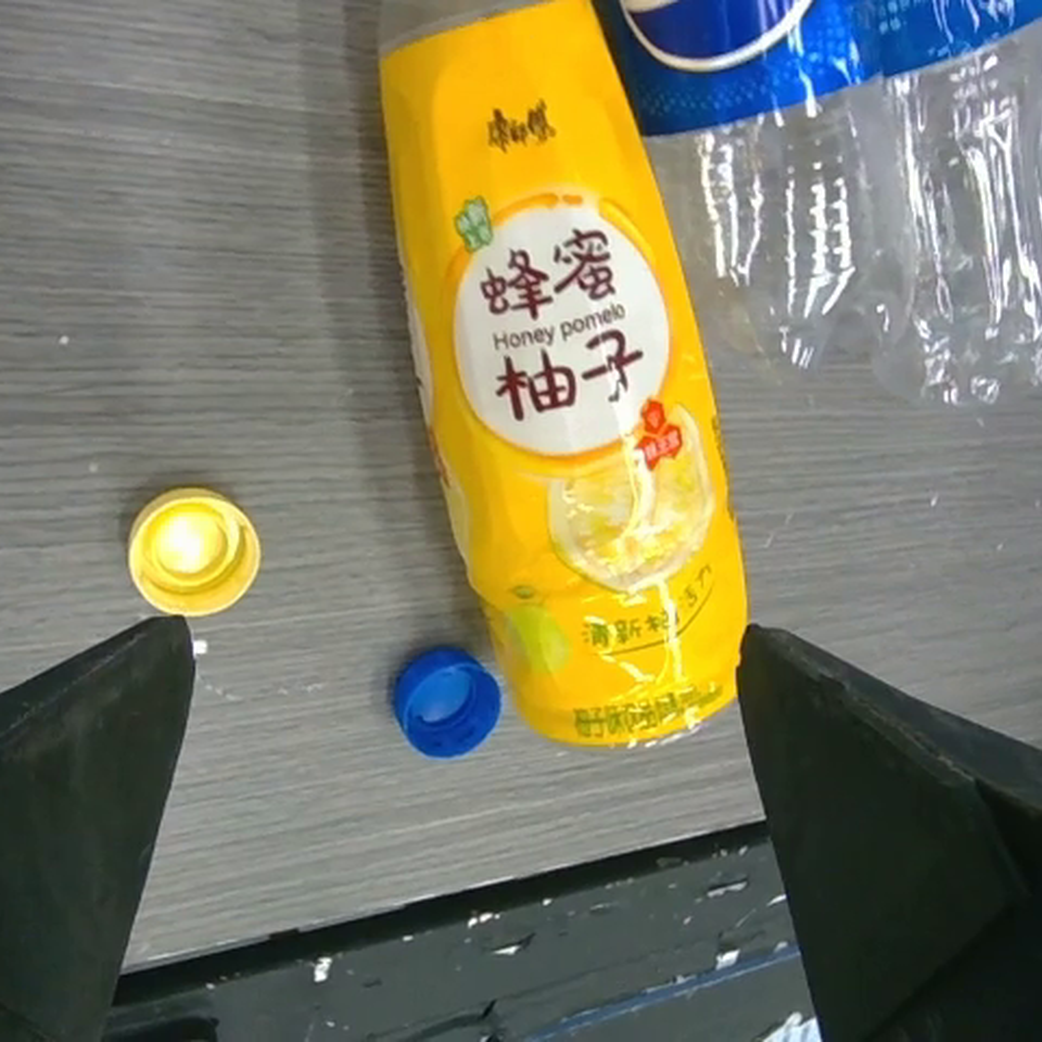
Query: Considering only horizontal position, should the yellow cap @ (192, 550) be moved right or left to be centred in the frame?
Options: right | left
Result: right
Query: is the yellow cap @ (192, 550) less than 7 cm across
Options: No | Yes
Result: Yes
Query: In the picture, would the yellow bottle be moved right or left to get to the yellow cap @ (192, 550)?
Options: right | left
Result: left
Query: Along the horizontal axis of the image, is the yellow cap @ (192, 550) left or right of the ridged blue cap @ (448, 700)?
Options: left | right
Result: left
